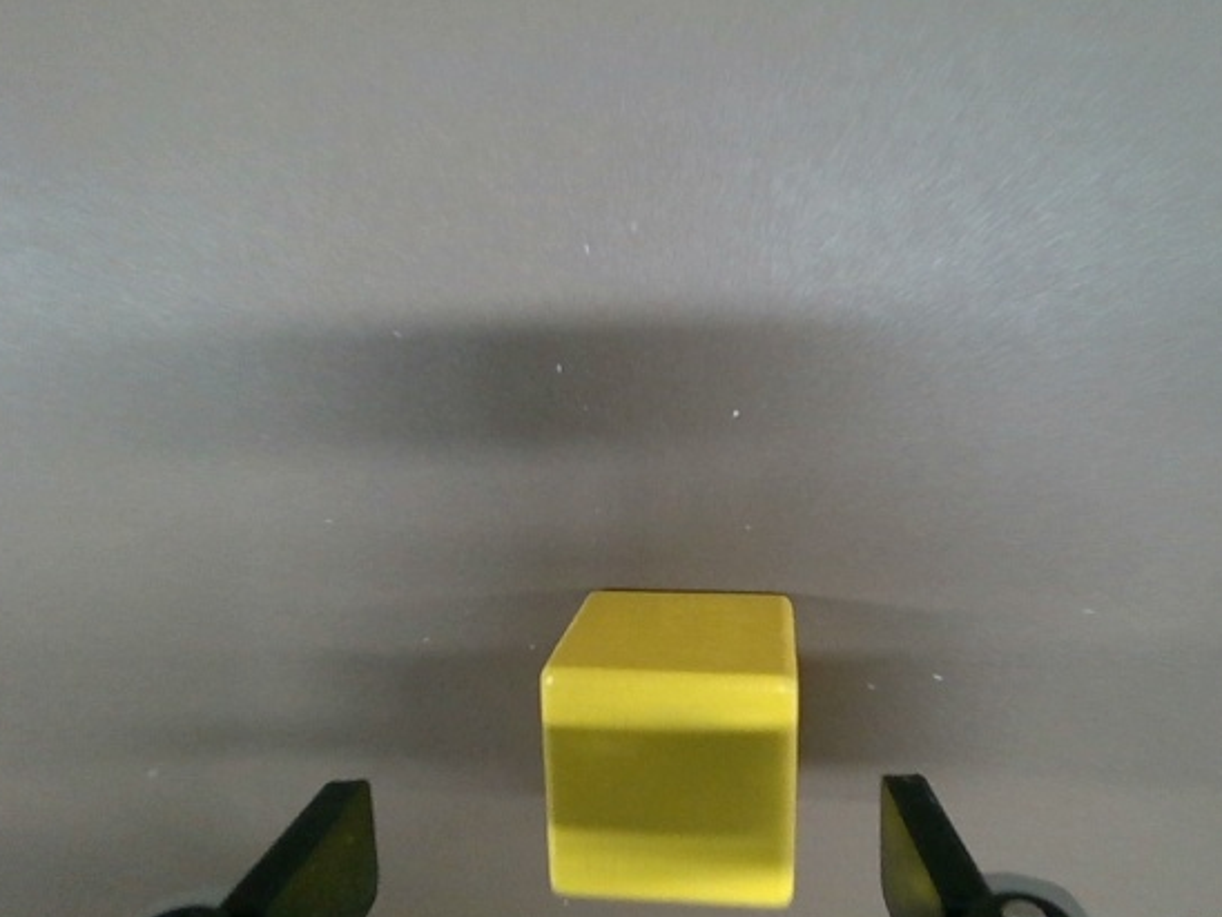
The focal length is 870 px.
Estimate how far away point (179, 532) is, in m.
0.226
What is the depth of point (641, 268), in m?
0.203
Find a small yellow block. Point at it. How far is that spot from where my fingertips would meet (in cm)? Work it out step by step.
Where the fingertips would meet: pixel (628, 797), depth ~ 16.4 cm
Small yellow block: pixel (667, 686), depth ~ 17.5 cm
Ahead = object depth - fingertip depth = 17.5 - 16.4 = 1.1 cm
Right of the fingertips ~ 0.7 cm
Down from the fingertips ~ -1.9 cm
Distance = sqrt(ahead**2 + right**2 + down**2) = sqrt(1.1**2 + 0.7**2 + (-1.9)**2) = 2.3 cm
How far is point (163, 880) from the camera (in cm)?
24.8
